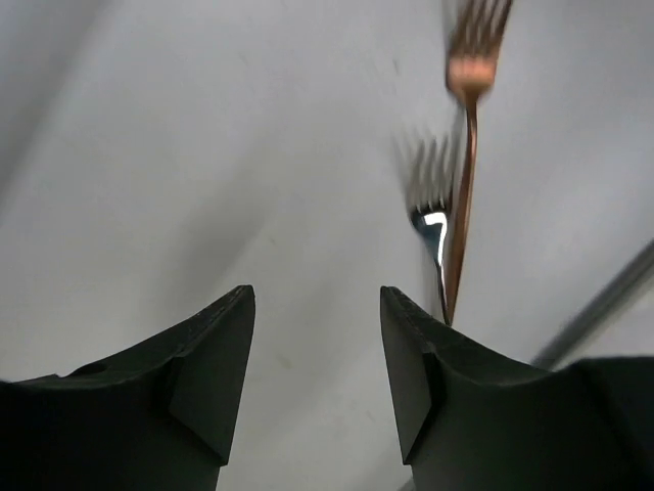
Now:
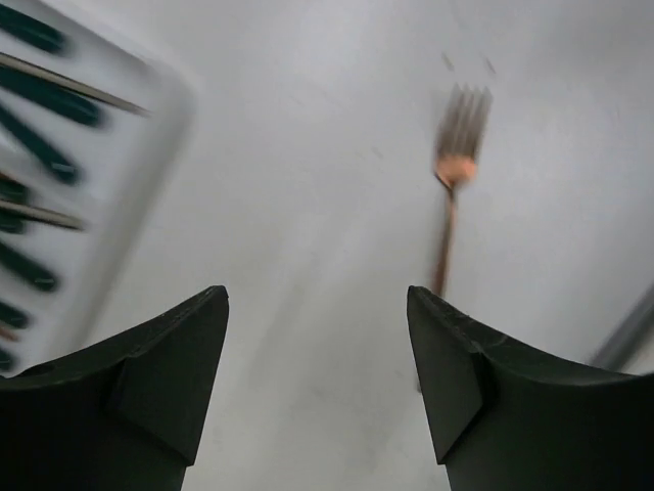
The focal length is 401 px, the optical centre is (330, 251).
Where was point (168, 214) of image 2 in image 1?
[111, 141]
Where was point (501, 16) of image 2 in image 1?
out of view
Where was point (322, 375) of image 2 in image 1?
[300, 350]
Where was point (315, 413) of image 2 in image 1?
[287, 391]
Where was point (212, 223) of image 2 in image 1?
[175, 160]
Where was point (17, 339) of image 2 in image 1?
out of view
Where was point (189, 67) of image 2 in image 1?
out of view
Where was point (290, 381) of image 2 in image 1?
[262, 356]
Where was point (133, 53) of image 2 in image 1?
out of view
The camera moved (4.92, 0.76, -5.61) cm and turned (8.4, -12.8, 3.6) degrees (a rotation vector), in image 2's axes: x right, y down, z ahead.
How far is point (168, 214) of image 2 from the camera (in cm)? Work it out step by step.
In image 1: (111, 141)
Lens distortion: small
Corrected for the turn = (111, 141) rotated by (-8.4, 12.8, -3.6) degrees = (216, 219)
Disparity in x = 216 - 168 = 48 px
Pixels from centre = 216 - 330 = -114 px
Depth = (focal length × move right - pixels from centre × move ahead) / disparity = (401 × 4.92 - (-114) × (-5.61)) / 48 = (1972.92 - 639.54) / 48 = 1333.38 / 48 = 27.8 cm
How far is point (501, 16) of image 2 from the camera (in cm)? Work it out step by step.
In image 1: out of view, so can't triangulate
Depth by eye ≈ 24.2 cm
